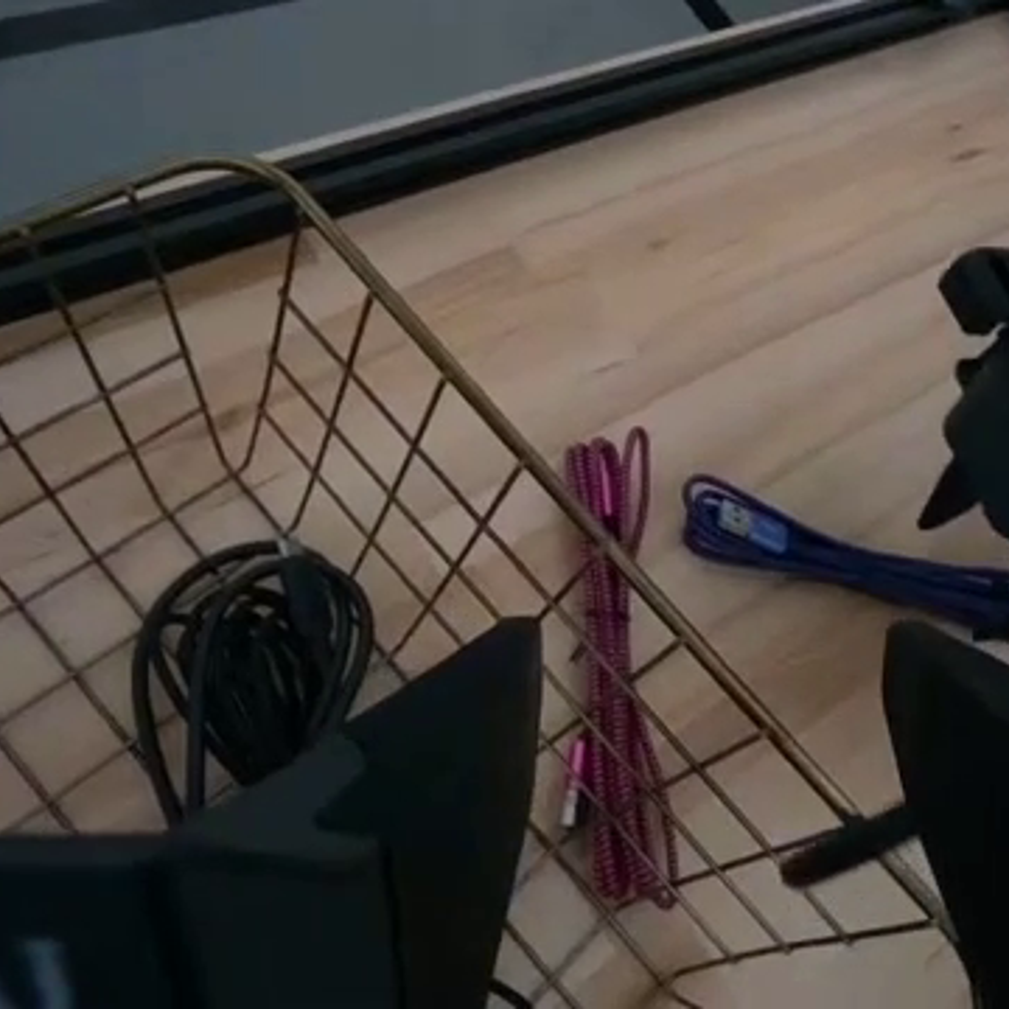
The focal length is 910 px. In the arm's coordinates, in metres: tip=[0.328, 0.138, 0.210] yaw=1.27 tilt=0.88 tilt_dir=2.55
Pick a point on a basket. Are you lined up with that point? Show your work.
Basket: pixel (222, 405)
Spot straight below the gripper: (459, 871)
Error right in the image ≈ -0.101 m
Error up in the image ≈ 0.154 m
Image right, in the arm's axes = (cos(yaw), sin(yaw)) = (cos(1.27), sin(1.27)) = (0.296, 0.955)
Image up, in the arm's axes = (-sin(yaw), cos(yaw)) = (-0.955, 0.296)
Move = error right * image right + error up * image up = -0.101 * (0.296, 0.955) + 0.154 * (-0.955, 0.296) = (-0.177, -0.051) m
Goal = tip + move = (0.328, 0.138) + (-0.177, -0.051) = (0.151, 0.087) m
Distance to move = sqrt((-0.177)^2 + (-0.051)^2) = 0.184 m
Lined up (within 0.02 m)? 0.184 >= 0.02, so no
